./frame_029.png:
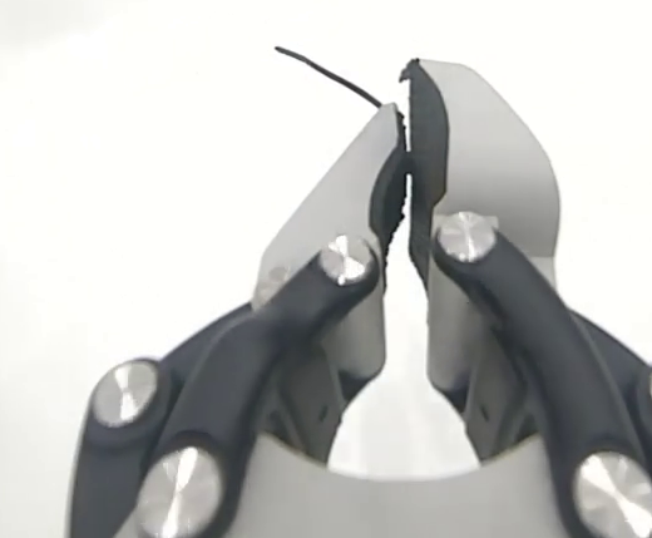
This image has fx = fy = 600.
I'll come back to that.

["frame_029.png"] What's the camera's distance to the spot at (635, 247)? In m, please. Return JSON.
{"result_m": 0.277}
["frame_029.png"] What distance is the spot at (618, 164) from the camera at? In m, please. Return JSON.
{"result_m": 0.287}
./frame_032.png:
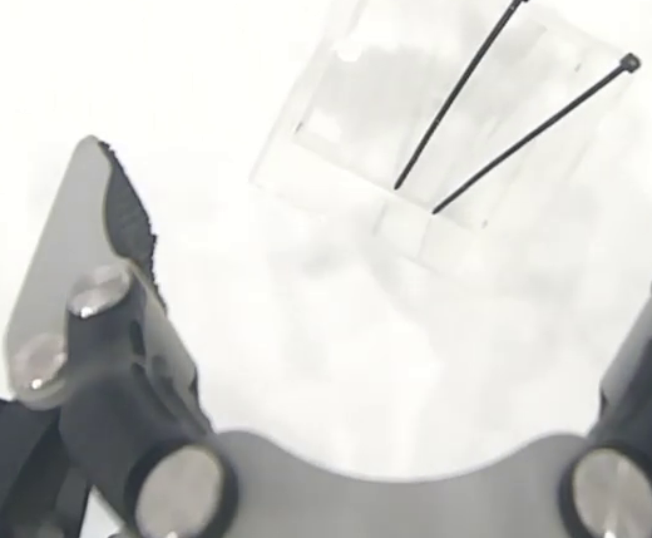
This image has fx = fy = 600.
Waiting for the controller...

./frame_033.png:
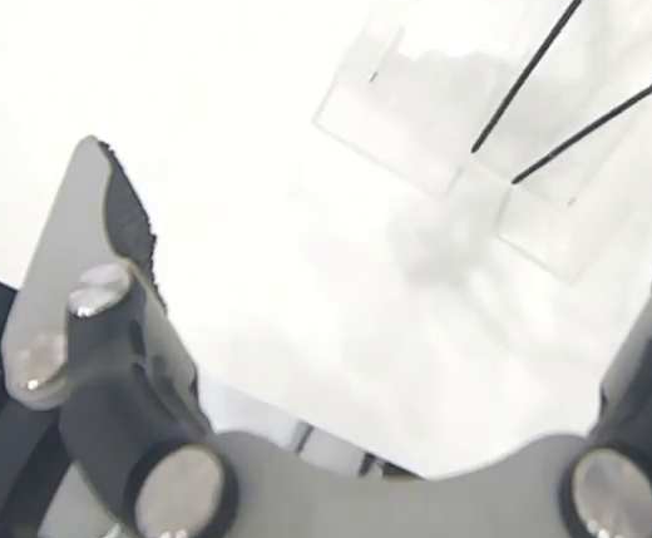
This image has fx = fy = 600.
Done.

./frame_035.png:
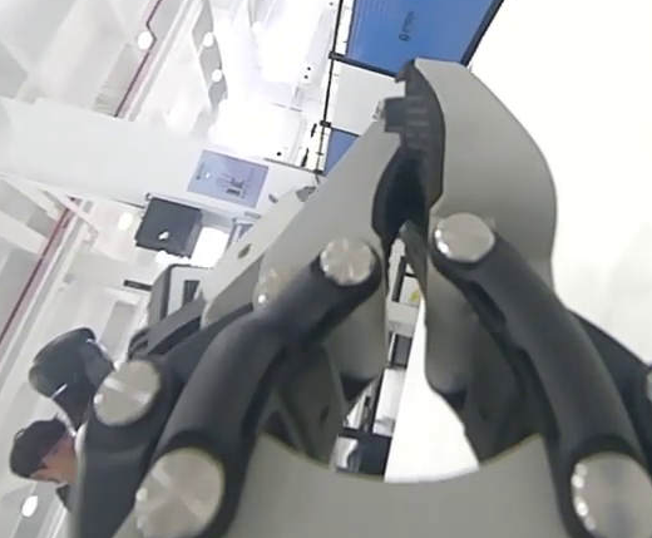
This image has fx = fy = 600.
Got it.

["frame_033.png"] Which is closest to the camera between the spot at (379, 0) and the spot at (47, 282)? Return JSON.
{"result": "spot at (47, 282)"}
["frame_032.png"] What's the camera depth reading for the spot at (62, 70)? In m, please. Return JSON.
{"result_m": 0.224}
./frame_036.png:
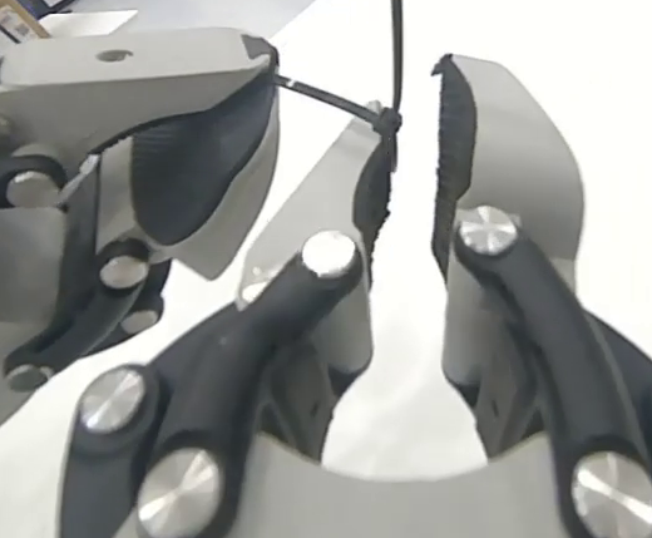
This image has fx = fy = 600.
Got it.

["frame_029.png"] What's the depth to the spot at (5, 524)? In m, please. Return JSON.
{"result_m": 0.276}
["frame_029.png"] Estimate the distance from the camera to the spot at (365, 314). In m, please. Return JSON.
{"result_m": 0.089}
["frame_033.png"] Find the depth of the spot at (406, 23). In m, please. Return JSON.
{"result_m": 0.179}
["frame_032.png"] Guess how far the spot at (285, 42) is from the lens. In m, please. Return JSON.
{"result_m": 0.203}
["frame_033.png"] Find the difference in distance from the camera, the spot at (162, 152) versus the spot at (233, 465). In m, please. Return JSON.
{"result_m": 0.171}
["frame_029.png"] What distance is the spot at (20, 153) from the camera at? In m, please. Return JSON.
{"result_m": 0.315}
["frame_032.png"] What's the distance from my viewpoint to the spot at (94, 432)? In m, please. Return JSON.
{"result_m": 0.081}
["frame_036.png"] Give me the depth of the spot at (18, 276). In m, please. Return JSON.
{"result_m": 0.135}
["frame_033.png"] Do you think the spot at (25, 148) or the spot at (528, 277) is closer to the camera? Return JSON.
{"result": "spot at (528, 277)"}
